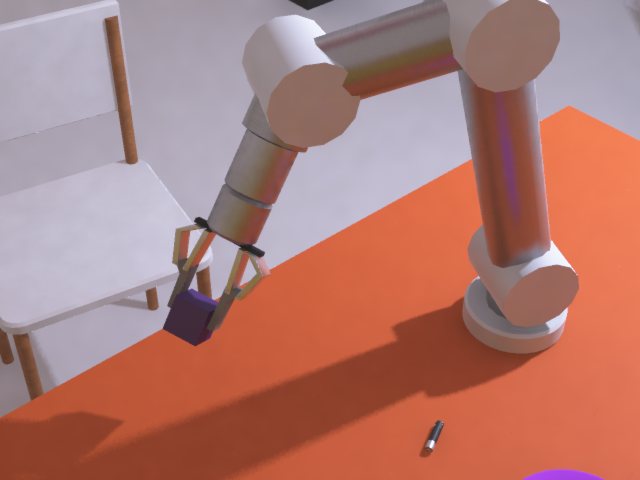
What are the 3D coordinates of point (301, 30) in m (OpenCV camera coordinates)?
(-0.020, -0.231, 1.070)

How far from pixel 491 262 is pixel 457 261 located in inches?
7.10

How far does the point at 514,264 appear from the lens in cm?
121.4

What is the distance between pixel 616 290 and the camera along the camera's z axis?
1.379 metres

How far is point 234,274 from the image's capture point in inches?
44.09

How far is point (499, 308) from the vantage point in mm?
1281

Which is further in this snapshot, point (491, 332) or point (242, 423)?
point (491, 332)

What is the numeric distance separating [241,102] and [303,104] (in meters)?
2.286

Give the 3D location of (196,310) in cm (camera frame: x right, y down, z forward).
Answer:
(-14.4, 8.2, 113.0)

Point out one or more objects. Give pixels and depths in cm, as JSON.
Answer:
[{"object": "cube", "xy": [190, 317], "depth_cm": 113.3}]

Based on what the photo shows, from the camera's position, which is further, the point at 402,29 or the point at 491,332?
the point at 491,332

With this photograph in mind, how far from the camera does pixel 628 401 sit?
1.220 meters

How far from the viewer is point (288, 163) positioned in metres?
1.092

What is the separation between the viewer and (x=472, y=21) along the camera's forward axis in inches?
37.64

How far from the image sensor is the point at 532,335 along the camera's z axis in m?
1.262

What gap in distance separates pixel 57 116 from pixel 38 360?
0.650 m

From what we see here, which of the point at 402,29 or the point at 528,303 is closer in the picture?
the point at 402,29

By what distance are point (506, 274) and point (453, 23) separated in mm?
367
